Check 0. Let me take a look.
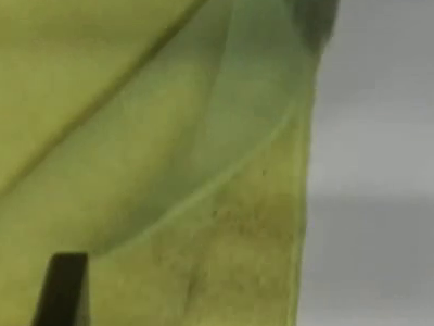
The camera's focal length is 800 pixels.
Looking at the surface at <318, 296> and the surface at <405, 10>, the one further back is the surface at <318, 296>.
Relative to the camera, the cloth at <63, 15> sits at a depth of 229 mm.
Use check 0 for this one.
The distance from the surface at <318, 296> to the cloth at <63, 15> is 129 mm.
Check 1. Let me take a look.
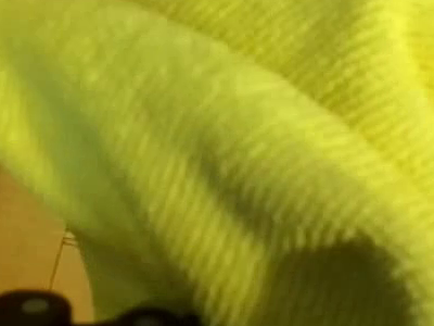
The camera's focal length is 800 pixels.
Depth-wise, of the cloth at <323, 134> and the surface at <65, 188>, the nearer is the cloth at <323, 134>.
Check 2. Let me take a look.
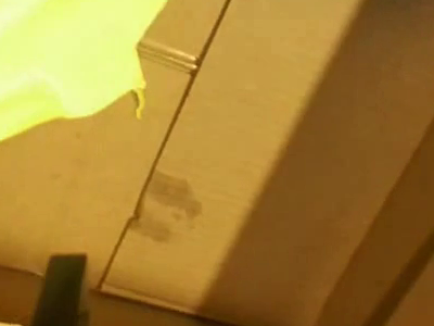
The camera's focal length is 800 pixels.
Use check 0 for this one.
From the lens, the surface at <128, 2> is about 229 mm away.
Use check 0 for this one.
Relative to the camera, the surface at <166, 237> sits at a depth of 261 mm.
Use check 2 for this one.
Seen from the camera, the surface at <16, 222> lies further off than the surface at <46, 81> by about 69 mm.
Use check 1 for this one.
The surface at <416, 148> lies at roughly 124 mm from the camera.
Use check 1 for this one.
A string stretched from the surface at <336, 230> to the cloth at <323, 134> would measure 14 mm.
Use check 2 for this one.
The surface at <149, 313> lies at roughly 550 mm from the camera.
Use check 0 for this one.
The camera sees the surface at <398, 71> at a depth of 248 mm.
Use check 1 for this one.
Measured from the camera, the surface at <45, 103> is 136 mm away.
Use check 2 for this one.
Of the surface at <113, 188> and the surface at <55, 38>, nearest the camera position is the surface at <55, 38>.
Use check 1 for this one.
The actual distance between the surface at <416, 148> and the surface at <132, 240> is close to 48 mm.
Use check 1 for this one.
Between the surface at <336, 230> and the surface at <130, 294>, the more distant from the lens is the surface at <130, 294>.
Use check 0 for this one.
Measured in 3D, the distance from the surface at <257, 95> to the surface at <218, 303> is 76 mm.
